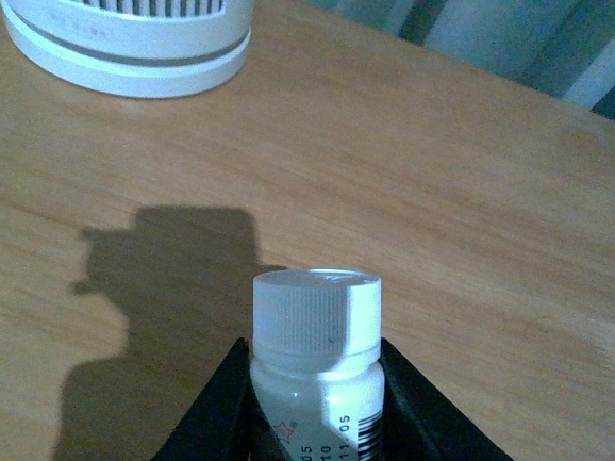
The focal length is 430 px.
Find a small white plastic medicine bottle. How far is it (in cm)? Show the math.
Position in the image: (315, 369)
Edges: (253, 389), (383, 391)
Size in pixels = sqrt((383 - 253)^2 + (391 - 389)^2) = 130 px
Actual size: about 2.4 cm
Depth = focal length * actual size / size in pixels = 430 * 2.4 / 130 = 7.9 cm
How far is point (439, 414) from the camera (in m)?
0.072
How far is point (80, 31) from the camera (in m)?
0.200
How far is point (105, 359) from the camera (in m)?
0.142
